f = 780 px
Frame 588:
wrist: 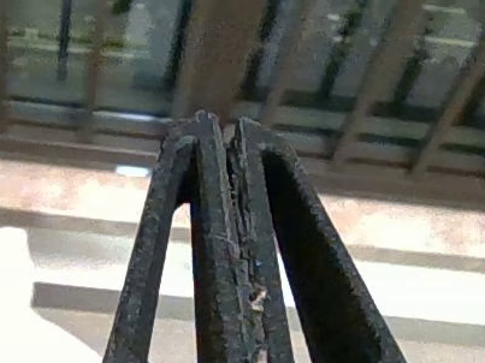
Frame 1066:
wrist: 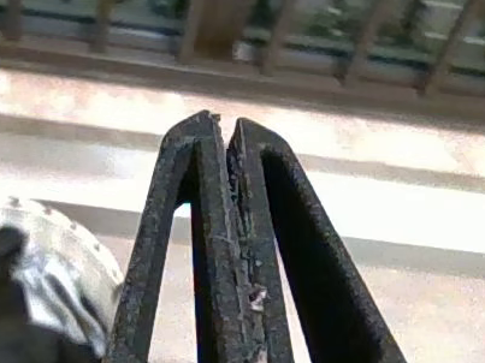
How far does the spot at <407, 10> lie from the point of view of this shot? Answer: 46.4 inches.
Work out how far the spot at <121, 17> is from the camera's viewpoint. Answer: Looks like 46.4 inches.
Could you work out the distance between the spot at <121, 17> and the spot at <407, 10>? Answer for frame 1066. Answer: ~16.8 inches
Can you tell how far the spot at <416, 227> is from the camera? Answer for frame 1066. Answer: 54.5 inches.
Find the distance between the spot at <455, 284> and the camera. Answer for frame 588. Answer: Somewhere near 53.8 inches.
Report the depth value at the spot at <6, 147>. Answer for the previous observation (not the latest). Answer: About 44.8 inches.
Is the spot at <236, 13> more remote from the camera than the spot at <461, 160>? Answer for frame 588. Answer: Nope
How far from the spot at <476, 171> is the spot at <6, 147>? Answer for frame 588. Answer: roughly 29.2 inches
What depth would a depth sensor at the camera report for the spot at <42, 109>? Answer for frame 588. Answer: Depth: 45.7 inches.
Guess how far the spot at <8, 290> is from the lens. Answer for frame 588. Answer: Its depth is about 36.2 inches.
